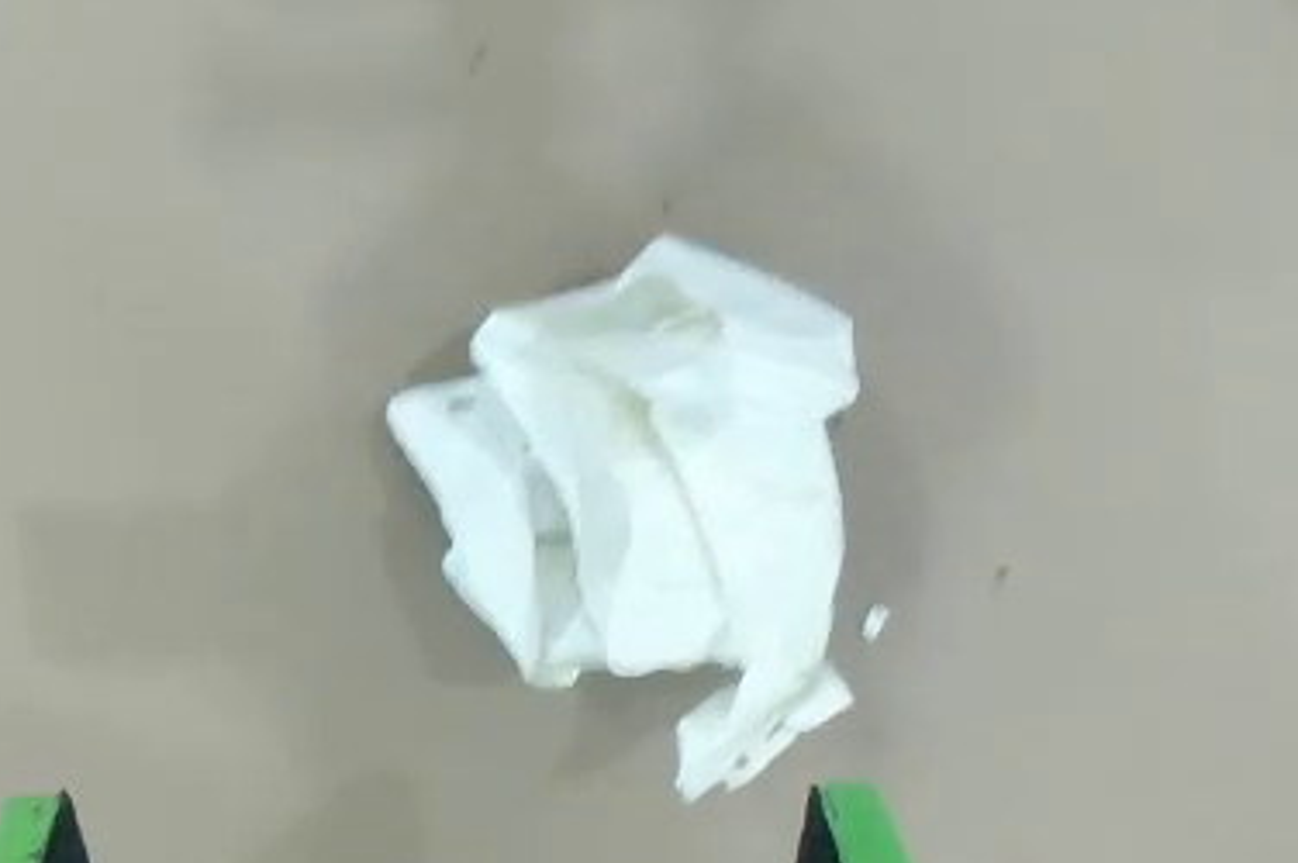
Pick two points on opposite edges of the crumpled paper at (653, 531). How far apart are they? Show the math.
Real size: about 6.1 cm
Opposite edges: (473, 612), (832, 452)
Size in the image = sqrt((832 - 473)^2 + (612 - 452)^2) = 393 px
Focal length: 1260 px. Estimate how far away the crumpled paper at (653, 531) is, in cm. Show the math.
Depth = focal length * real size / size in the image = 1260 * 6.1 / 393 = 19.6 cm
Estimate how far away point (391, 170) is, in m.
0.19
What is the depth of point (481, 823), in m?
0.23
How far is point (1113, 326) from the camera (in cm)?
19.9
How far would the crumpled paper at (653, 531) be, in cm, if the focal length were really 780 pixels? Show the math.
Depth = focal length * real size / size in the image = 780 * 6.1 / 393 = 12.1 cm
